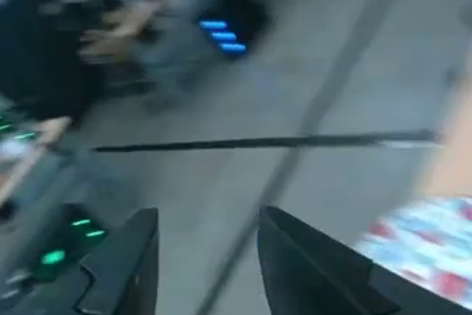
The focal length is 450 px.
Side offset from my fingertips to the floral bowl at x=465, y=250? Answer in a sentence.

The lateral move that lines the hand up with the floral bowl is 6.9 inches to the right.

How far away does the floral bowl sit from the point where this was shot? Answer in a sentence.

From where the picture was taken, the floral bowl is about 10.9 inches away.

The floral bowl: how far above or below the gripper axis, as the wrist camera sees it? Answer in a sentence.

To line the gripper up with the floral bowl in its own frame, it must move 3.8 inches down.

